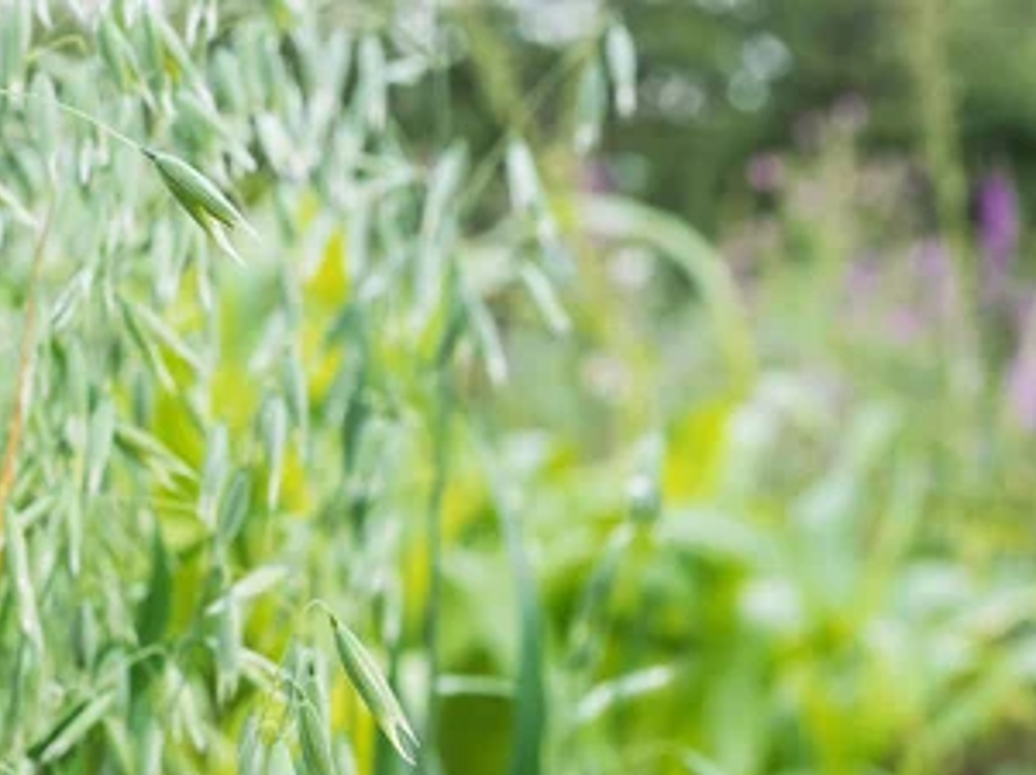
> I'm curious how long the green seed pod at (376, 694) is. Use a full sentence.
Measured along its longest side, the green seed pod at (376, 694) is about 2.9 cm.
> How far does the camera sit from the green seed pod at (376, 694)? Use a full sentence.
Relative to the camera, the green seed pod at (376, 694) sits at a depth of 62.2 cm.
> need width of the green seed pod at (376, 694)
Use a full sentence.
The estimated width of the green seed pod at (376, 694) is 0.5 cm.
